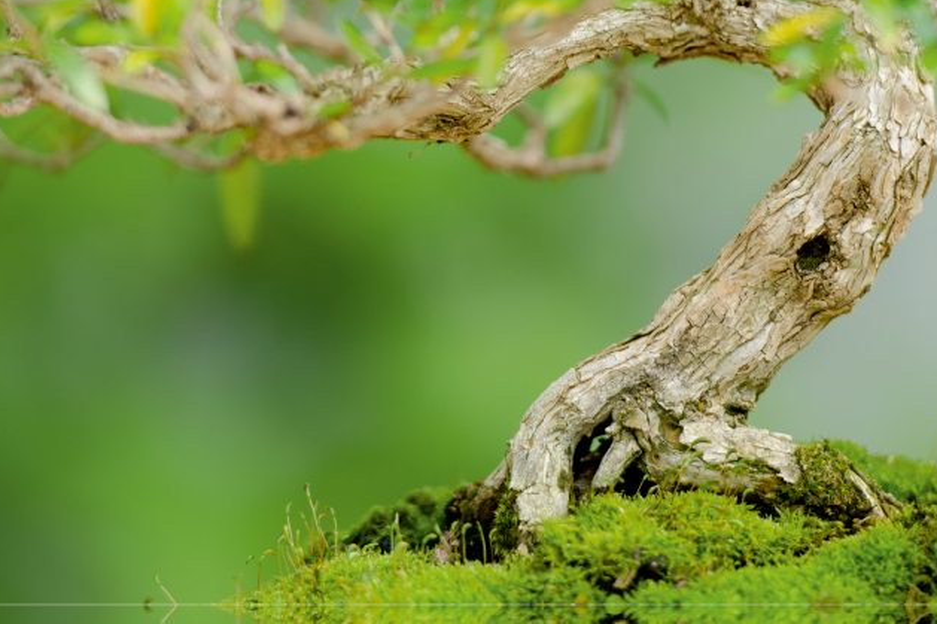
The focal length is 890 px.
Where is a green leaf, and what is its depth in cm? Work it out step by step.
Pixel: (242, 203)
Endpoints: (240, 250), (243, 160)
Size in pixels = √((243 - 240)² + (250 - 160)²) = 90 px
True size ≈ 2.1 cm
Distance = focal length · true size / size in pixels = 890 · 2.1 / 90 = 20.8 cm
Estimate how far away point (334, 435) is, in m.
0.203
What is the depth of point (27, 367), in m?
0.200
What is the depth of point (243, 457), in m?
0.202
